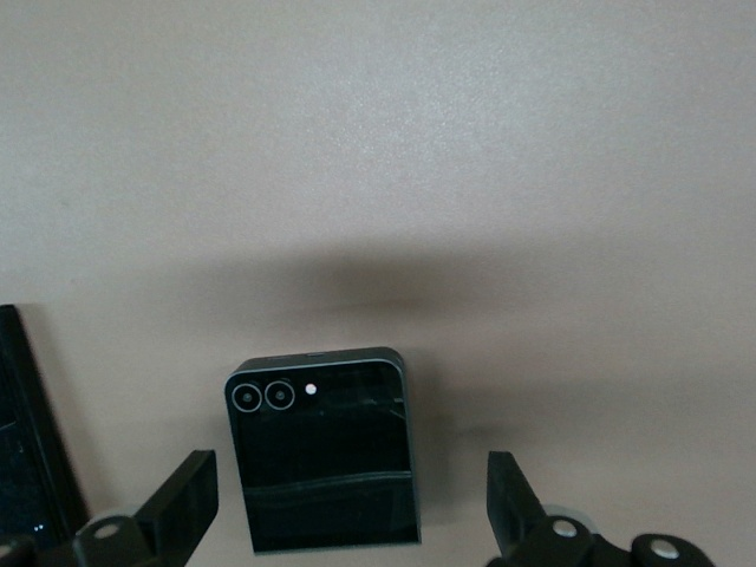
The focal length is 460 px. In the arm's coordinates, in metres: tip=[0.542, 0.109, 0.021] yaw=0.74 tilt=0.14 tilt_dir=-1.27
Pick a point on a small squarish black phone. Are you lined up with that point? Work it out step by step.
Small squarish black phone: at (323, 455)
Spot straight below the gripper: (358, 435)
Offset right in the image: about -0.015 m
Offset up in the image: about -0.009 m
Image right, in the arm's axes = (cos(yaw), sin(yaw)) = (cos(0.74), sin(0.74)) = (0.738, 0.674)
Image up, in the arm's axes = (-sin(yaw), cos(yaw)) = (-0.674, 0.738)
Move = offset right * image right + offset up * image up = -0.015 * (0.738, 0.674) + (-0.009) * (-0.674, 0.738) = (-0.005, -0.017) m
New position = tip + move = (0.542, 0.109) + (-0.005, -0.017) = (0.537, 0.092) m
Distance to move = sqrt((-0.005)^2 + (-0.017)^2) = 0.018 m
Lined up (within 0.02 m)? 0.018 < 0.02, so yes
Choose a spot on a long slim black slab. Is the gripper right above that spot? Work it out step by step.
Long slim black slab: at (23, 437)
Spot straight below the gripper: (358, 435)
Offset right in the image: about -0.144 m
Offset up in the image: about -0.003 m
Image right, in the arm's axes = (cos(yaw), sin(yaw)) = (cos(0.74), sin(0.74)) = (0.738, 0.674)
Image up, in the arm's axes = (-sin(yaw), cos(yaw)) = (-0.674, 0.738)
Move = offset right * image right + offset up * image up = -0.144 * (0.738, 0.674) + (-0.003) * (-0.674, 0.738) = (-0.104, -0.099) m
New position = tip + move = (0.542, 0.109) + (-0.104, -0.099) = (0.438, 0.010) m
Distance to move = sqrt((-0.104)^2 + (-0.099)^2) = 0.144 m
Lined up (within 0.02 m)? 0.144 >= 0.02, so no
